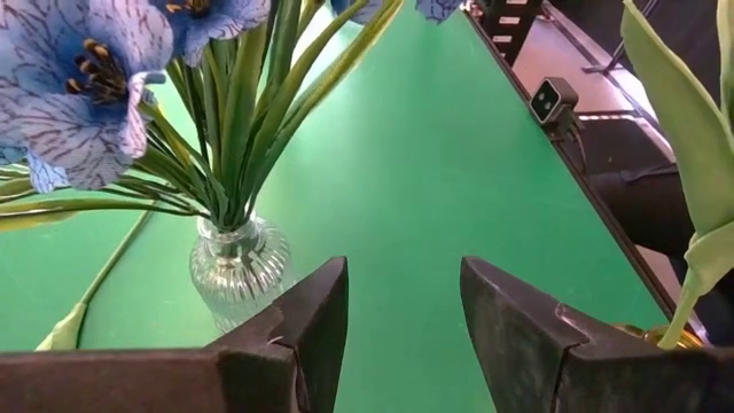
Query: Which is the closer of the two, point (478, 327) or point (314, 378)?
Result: point (314, 378)
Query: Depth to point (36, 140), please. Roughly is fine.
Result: 6 cm
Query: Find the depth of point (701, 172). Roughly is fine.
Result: 12 cm
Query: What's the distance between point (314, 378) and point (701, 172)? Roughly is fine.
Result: 13 cm
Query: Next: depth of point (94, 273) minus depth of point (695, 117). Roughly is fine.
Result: 19 cm
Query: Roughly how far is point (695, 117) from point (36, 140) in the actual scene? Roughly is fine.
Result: 16 cm
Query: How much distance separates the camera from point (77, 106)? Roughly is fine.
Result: 6 cm
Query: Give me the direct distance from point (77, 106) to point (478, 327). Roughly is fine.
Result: 9 cm
